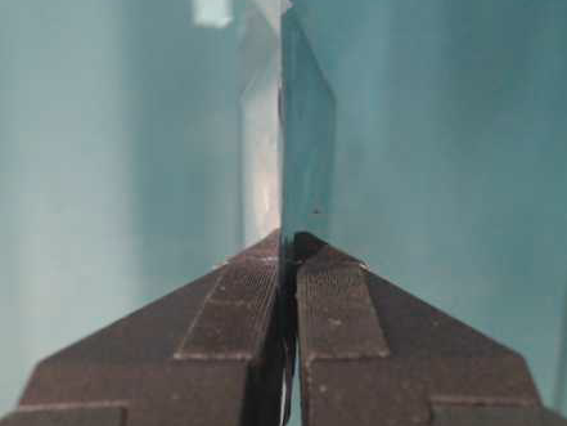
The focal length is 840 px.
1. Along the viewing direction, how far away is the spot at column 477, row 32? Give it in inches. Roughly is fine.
~13 inches
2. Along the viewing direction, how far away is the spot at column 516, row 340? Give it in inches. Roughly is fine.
~15 inches
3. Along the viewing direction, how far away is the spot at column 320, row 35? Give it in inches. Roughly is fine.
~12 inches
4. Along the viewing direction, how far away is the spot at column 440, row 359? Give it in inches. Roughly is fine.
~4 inches
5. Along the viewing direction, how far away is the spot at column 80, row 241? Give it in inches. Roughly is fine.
~13 inches
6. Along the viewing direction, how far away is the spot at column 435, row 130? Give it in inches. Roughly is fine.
~13 inches
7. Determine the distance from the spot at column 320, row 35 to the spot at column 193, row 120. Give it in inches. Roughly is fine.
~2 inches
